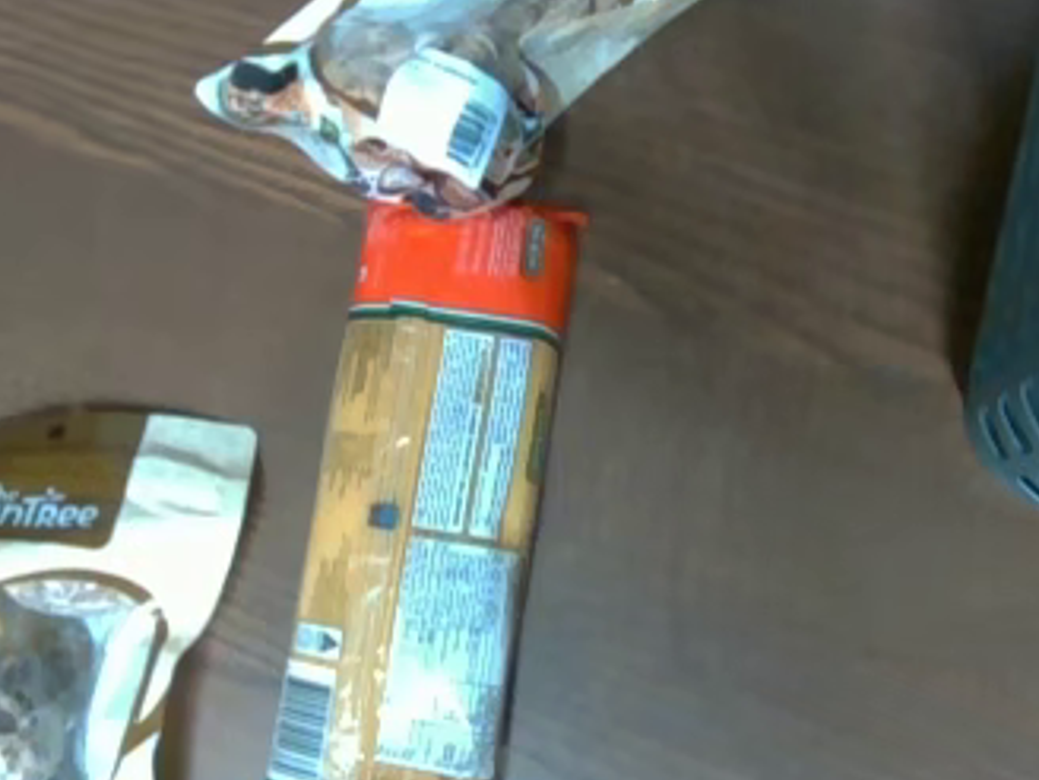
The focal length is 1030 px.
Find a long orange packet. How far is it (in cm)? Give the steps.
Position in the image: (384, 765)
Endpoints: (306, 572), (519, 605)
Apparent size = √((519 - 306)² + (605 - 572)²) = 216 px
True size ≈ 8.0 cm
Depth = focal length × true size / apparent size = 1030 × 8.0 / 216 = 38.1 cm
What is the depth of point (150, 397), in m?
0.428
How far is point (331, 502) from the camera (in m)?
0.388
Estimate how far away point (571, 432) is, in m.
0.409
